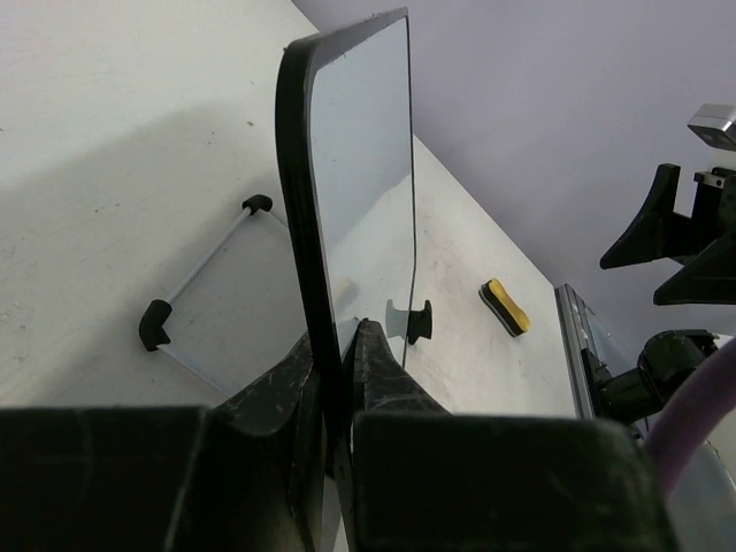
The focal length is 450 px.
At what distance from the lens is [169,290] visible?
23.7 cm

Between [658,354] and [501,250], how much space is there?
0.250 meters

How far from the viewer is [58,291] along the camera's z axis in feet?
0.640

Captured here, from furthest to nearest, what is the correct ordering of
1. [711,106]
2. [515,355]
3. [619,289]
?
[619,289] > [515,355] > [711,106]

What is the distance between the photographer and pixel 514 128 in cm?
74.6

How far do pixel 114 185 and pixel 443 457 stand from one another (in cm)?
26.8

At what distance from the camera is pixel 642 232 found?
18.55 inches

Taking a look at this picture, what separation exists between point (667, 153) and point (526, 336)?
41.1 centimetres

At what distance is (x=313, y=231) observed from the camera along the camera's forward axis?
0.086m

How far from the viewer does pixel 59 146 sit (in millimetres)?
237

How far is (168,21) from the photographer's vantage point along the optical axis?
1.256ft

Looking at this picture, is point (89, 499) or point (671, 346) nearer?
point (89, 499)

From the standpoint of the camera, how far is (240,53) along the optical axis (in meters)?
0.448

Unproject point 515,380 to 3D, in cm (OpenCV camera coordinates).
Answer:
(16.7, 10.6, 48.0)

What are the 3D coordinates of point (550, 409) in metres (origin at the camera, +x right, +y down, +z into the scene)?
(0.214, 0.145, 0.503)

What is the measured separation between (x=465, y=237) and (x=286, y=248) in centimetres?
34.7

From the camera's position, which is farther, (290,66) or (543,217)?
(543,217)
